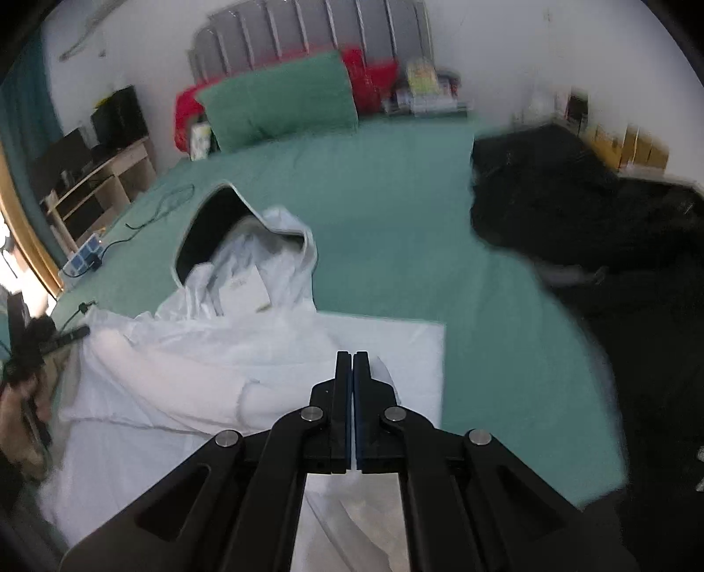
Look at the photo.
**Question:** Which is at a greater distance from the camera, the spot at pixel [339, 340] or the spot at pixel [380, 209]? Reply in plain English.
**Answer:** The spot at pixel [380, 209], it's more distant.

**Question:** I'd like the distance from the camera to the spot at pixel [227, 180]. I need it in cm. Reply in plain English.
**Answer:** About 68.6 centimeters from the camera.

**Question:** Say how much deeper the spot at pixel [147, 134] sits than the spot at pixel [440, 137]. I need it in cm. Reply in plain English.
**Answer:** Estimated 55.8 centimeters.

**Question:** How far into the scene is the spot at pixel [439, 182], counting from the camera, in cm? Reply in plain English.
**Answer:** Maybe 46.9 centimeters.

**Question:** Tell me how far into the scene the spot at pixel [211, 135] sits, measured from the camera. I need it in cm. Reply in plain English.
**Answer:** About 101.0 centimeters from the camera.

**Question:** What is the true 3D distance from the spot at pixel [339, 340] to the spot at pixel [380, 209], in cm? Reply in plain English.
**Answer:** roughly 25.4 centimeters

